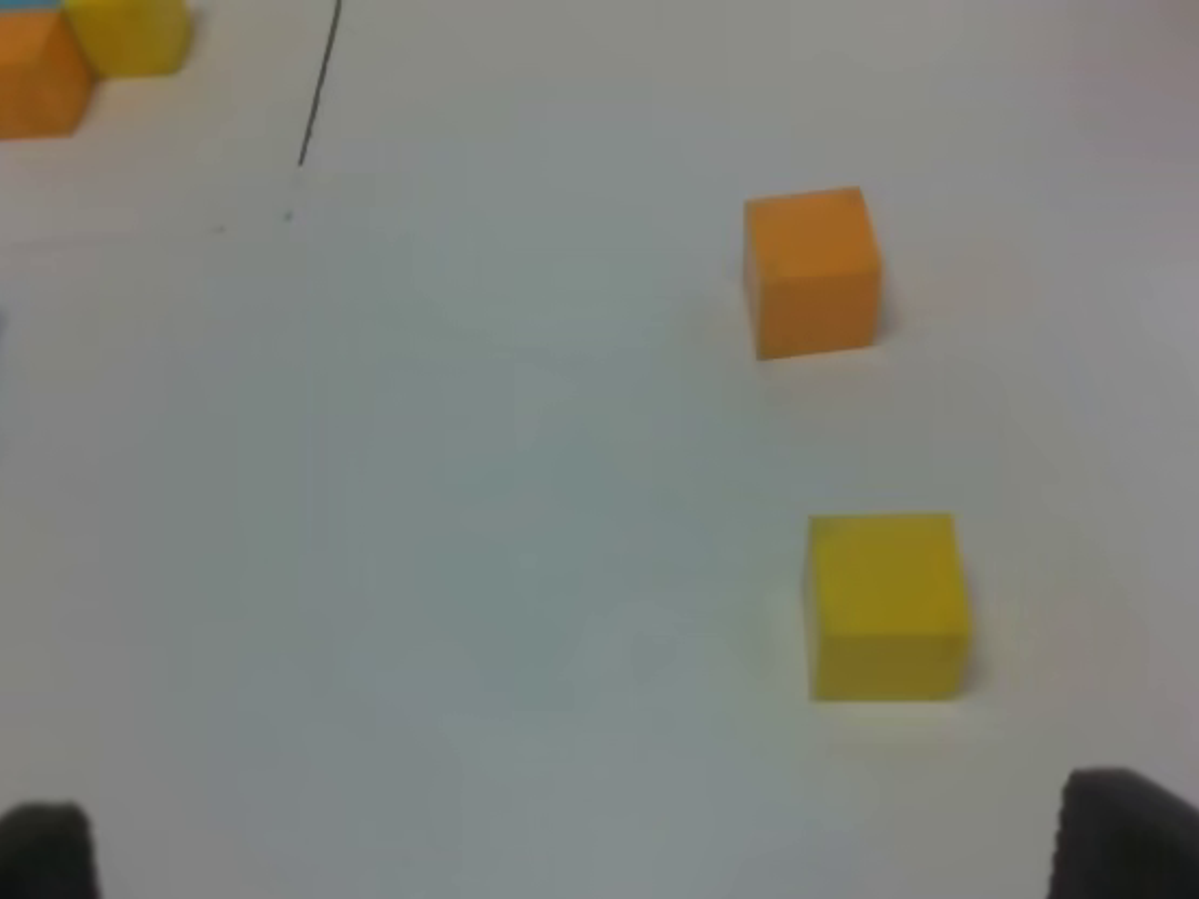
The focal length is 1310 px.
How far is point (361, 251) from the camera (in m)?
0.495
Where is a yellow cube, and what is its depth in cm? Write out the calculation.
Pixel: (886, 582)
Edge pixels: (888, 515), (888, 699)
Apparent size = 699 - 515 = 184 px
True size ≈ 5.0 cm
Depth = focal length * true size / apparent size = 1310 * 5.0 / 184 = 35.6 cm
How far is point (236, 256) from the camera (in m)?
0.497
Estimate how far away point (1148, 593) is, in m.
0.378
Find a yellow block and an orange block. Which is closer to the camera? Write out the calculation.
Yellow block: pixel (132, 37), depth ≈ 55.4 cm
Orange block: pixel (813, 275), depth ≈ 41.8 cm
Compare the depths: 41.8 < 55.4
Closer to the camera: orange block
